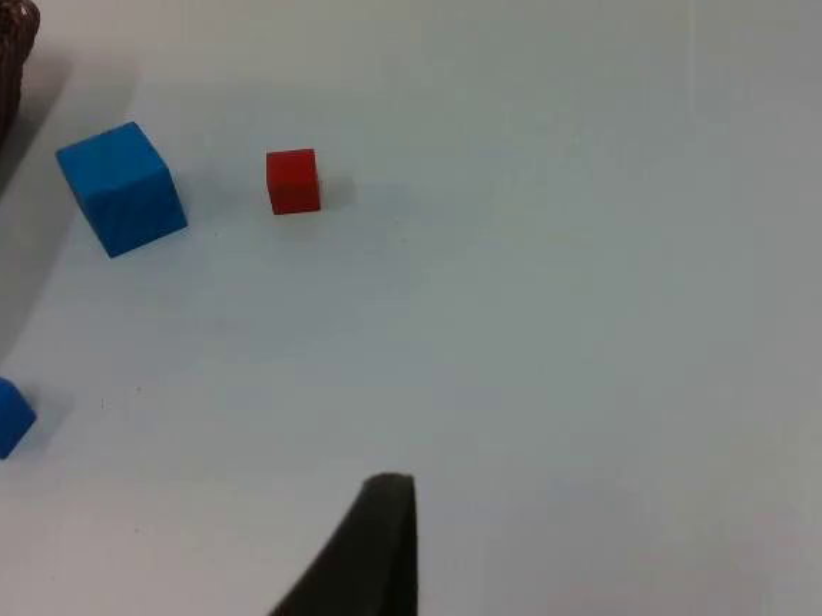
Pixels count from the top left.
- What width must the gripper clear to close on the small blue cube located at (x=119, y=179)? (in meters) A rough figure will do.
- ~0.05 m
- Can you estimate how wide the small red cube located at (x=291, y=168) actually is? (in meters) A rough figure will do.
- ~0.03 m
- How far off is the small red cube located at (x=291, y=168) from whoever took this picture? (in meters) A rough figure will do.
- ~0.54 m
